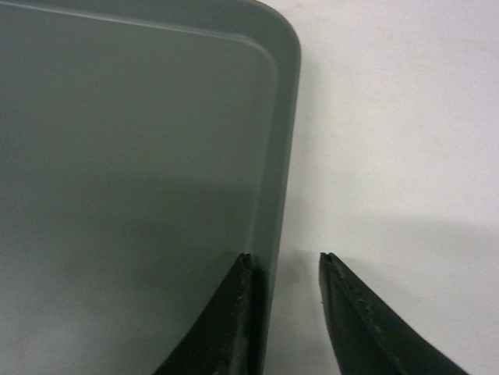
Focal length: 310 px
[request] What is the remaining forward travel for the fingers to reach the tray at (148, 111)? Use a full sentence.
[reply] Ignoring sideways offset, the tray at (148, 111) is ahead of the fingertips along the gripper's pointing direction by 4.9 cm.
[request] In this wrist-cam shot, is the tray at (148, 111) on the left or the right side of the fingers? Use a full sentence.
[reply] Horizontally, the tray at (148, 111) is offset from the gripper to the left.
